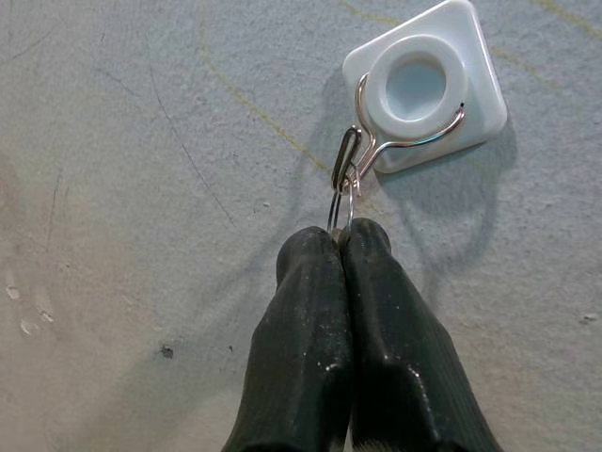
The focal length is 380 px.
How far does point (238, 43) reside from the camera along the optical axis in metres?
0.151

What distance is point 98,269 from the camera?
0.213 metres

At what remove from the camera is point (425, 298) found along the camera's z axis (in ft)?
0.436

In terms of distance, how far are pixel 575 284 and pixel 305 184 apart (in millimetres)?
91

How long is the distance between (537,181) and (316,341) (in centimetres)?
9.0

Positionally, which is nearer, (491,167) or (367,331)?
(367,331)

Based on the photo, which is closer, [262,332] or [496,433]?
[262,332]

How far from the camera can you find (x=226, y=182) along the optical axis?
16.2 centimetres

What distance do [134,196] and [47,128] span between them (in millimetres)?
77

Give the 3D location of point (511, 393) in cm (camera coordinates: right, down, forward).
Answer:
(6.9, 5.6, 12.4)

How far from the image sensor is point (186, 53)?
163mm

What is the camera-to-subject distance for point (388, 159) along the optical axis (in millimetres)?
125

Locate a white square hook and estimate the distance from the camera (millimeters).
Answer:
[423,89], 116 millimeters

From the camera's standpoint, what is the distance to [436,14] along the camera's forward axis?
0.111 metres

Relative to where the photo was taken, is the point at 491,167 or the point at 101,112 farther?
the point at 101,112

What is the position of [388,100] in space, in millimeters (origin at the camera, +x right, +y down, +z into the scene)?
(28, -38, 122)

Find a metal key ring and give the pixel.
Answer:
[343, 193]

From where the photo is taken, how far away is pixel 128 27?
0.177 m

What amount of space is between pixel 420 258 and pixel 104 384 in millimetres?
199
